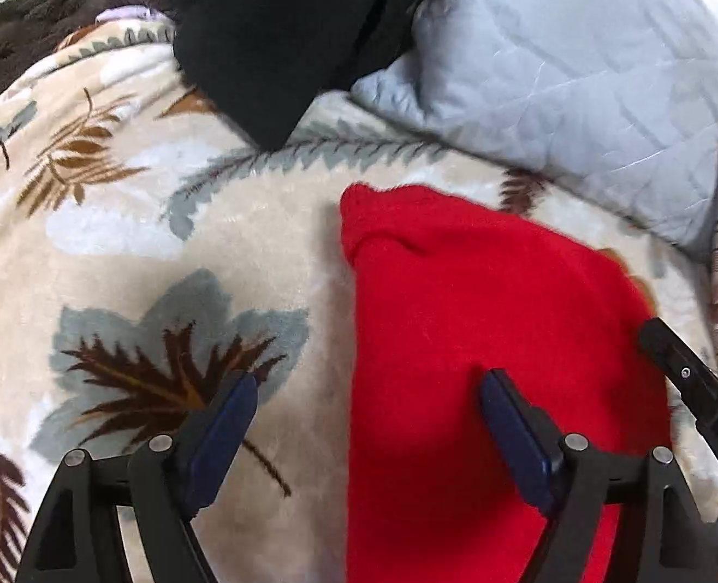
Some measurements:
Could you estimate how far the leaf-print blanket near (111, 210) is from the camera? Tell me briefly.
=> 7.0 inches from the camera.
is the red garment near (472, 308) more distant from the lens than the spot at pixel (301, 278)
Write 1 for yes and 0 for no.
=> 0
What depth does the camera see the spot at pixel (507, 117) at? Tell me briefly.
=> About 8.8 inches from the camera.
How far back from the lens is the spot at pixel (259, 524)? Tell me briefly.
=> About 4.8 inches.
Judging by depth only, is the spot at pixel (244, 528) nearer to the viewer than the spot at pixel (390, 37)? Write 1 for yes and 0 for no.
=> 1
